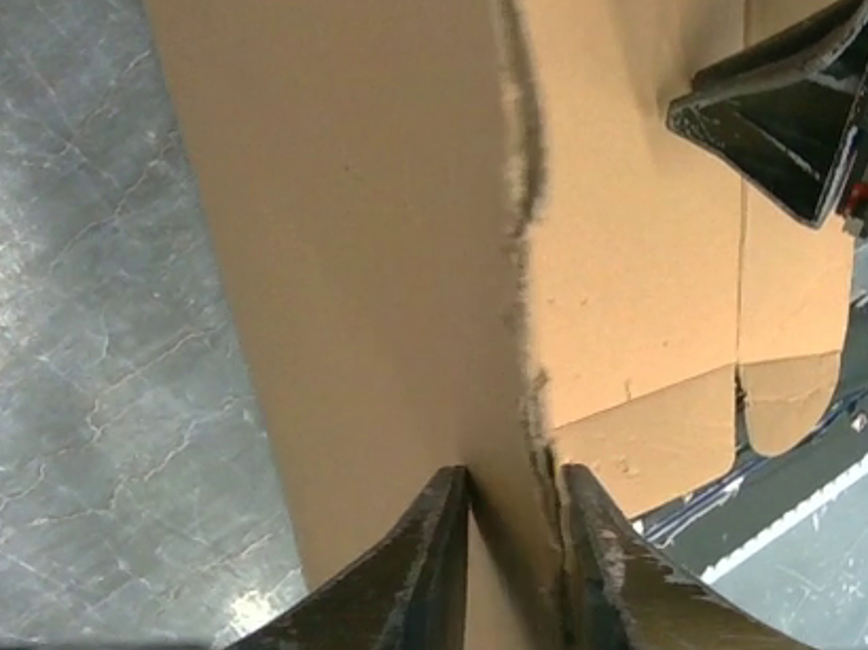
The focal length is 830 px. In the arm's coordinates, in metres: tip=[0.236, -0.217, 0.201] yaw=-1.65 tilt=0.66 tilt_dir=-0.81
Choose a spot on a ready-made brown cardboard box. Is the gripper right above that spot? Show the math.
Ready-made brown cardboard box: pixel (426, 62)
Going straight down, the gripper lands at: (275, 248)
Offset right in the picture ≈ -0.011 m, after correcting for the viewing angle (in raw pixels, the point is right of the landing spot)
Offset up in the picture ≈ 0.071 m
Picture right, in the arm's axes = (cos(yaw), sin(yaw)) = (cos(-1.65), sin(-1.65)) = (-0.079, -0.997)
Picture up, in the arm's axes = (-sin(yaw), cos(yaw)) = (0.997, -0.079)
Move = offset right × picture right + offset up × picture up = -0.011 × (-0.079, -0.997) + 0.071 × (0.997, -0.079) = (0.072, 0.005) m
New position = tip + move = (0.236, -0.217) + (0.072, 0.005) = (0.308, -0.212) m
Length of the move = √(0.072² + 0.005²) = 0.072 m
Lined up (within 0.02 m)? 0.072 ≥ 0.02, so no
